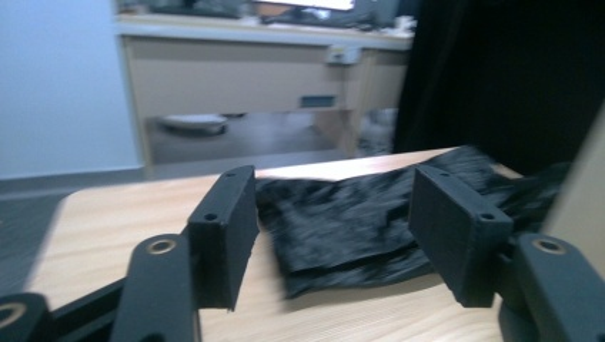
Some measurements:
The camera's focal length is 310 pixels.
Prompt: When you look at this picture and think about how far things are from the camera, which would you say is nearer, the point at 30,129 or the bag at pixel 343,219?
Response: The bag at pixel 343,219

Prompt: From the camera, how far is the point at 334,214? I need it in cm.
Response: 42.0 centimetres

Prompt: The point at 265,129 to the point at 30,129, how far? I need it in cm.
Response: 129.4 centimetres

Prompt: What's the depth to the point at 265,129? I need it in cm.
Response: 222.6 centimetres

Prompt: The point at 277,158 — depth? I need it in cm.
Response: 187.1 centimetres

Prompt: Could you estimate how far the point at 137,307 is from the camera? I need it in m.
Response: 0.051 metres

